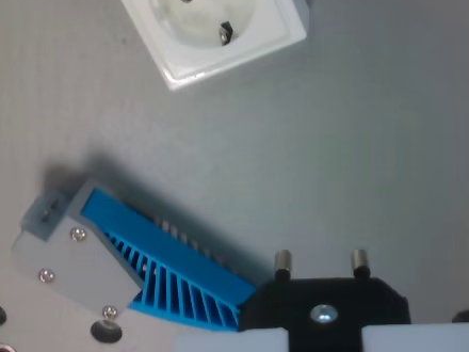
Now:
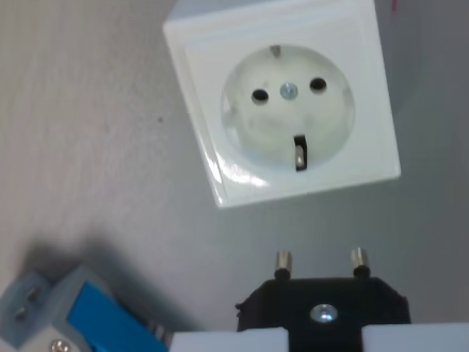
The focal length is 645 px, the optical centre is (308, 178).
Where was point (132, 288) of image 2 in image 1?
[135, 191]
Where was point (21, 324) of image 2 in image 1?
[46, 223]
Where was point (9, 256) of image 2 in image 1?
[31, 180]
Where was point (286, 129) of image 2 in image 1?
[213, 19]
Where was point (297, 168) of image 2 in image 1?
[223, 43]
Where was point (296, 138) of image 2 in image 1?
[222, 24]
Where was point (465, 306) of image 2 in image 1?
[411, 161]
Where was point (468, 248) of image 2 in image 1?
[401, 108]
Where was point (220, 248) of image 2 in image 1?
[197, 144]
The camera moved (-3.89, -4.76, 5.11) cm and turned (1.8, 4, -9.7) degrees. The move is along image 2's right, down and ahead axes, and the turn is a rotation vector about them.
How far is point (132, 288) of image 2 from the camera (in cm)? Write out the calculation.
Same point in image 1: (135, 191)
Lens distortion: small
With the camera's turn undone = (135, 191) rotated by (-1.8, -4, 9.7) degrees = (84, 178)
Disparity in y = 178 - 288 = -110 px
Pixels from centre = 178 - 178 = 0 px
Depth = (focal length * move down - pixels from centre * move ahead) / disparity = (645 * (-4.76) - 0 * 5.11) / (-110) = (-3070.2 - 0) / (-110) = -3070.2 / (-110) = 27.9 cm
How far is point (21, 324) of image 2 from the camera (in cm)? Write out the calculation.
Same point in image 1: (46, 223)
Lens distortion: small
With the camera's turn undone = (46, 223) rotated by (-1.8, -4, 9.7) degrees = (-14, 195)
Disparity in y = 195 - 324 = -129 px
Pixels from centre = 195 - 178 = 17 px
Depth = (focal length * move down - pixels from centre * move ahead) / disparity = (645 * (-4.76) - 17 * 5.11) / (-129) = (-3070.2 - 86.87) / (-129) = -3157.07 / (-129) = 24.5 cm
